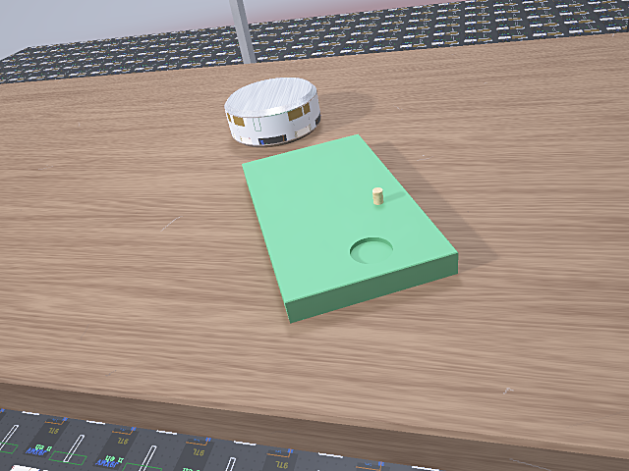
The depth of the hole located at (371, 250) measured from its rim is 0.3 cm.
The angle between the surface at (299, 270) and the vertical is 90 deg.
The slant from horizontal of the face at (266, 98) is 0 deg.
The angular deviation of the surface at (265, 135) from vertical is 0 deg.
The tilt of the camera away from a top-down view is 55 deg.
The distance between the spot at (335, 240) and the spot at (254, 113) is 18.2 cm.
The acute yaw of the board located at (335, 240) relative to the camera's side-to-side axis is 76 deg.
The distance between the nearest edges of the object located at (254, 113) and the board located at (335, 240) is 4.3 cm.
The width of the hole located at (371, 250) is 2.4 cm.
